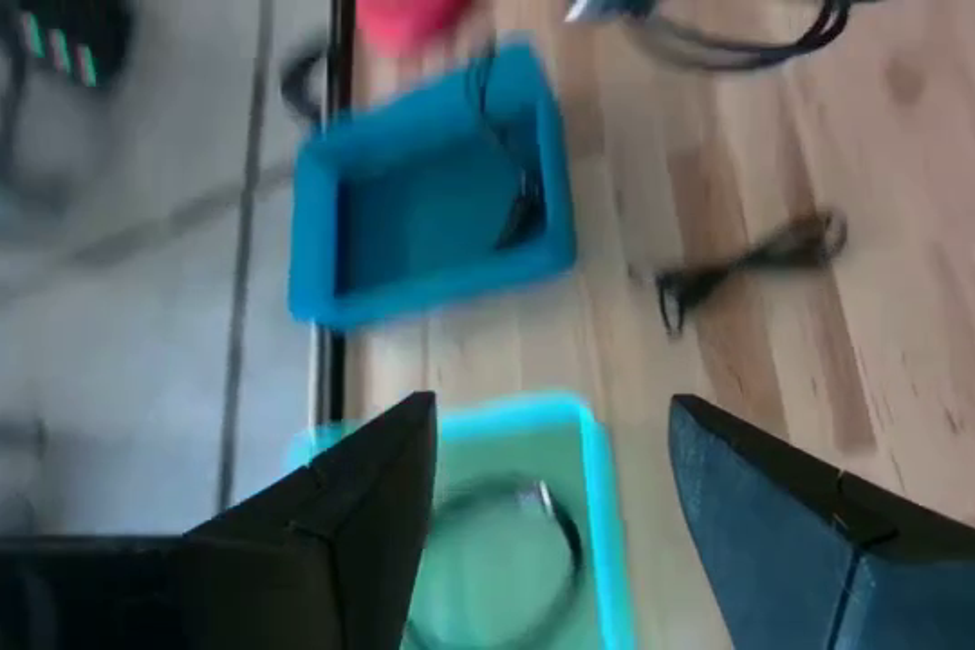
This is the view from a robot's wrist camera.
[request] how far to strafe and how far to raise or lower to aim at the teal bin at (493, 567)
[reply] Left: 1.9 centimeters, down: 24.9 centimeters.
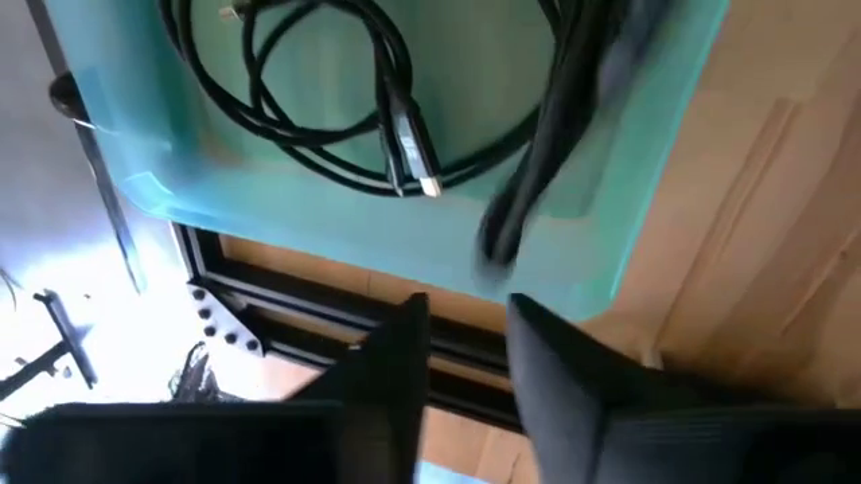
[request] how far to strafe and how far to raise or lower to aim at the teal bin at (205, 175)
[reply] Left: 15.0 centimeters, up: 0.6 centimeters.
